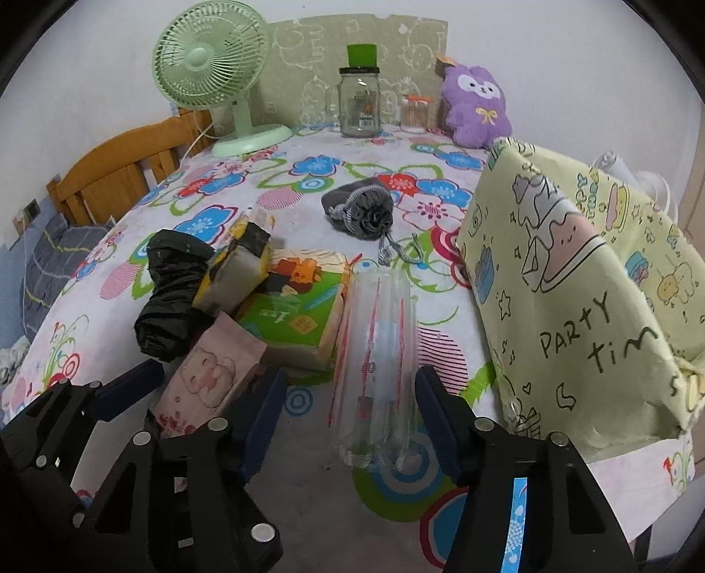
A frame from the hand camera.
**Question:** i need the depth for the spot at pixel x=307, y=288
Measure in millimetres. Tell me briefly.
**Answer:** The distance from the camera to the spot at pixel x=307, y=288 is 154 mm.

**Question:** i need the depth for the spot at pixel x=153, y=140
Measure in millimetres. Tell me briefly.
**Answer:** The distance from the camera to the spot at pixel x=153, y=140 is 493 mm.

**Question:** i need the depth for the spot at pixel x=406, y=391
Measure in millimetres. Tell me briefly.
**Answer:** The distance from the camera to the spot at pixel x=406, y=391 is 111 mm.

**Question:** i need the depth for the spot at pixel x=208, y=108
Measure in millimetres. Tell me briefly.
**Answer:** The distance from the camera to the spot at pixel x=208, y=108 is 333 mm.

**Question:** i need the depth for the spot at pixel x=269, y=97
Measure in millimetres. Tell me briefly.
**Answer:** The distance from the camera to the spot at pixel x=269, y=97 is 476 mm.

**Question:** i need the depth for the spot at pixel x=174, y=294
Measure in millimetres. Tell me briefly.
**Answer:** The distance from the camera to the spot at pixel x=174, y=294 is 144 mm.

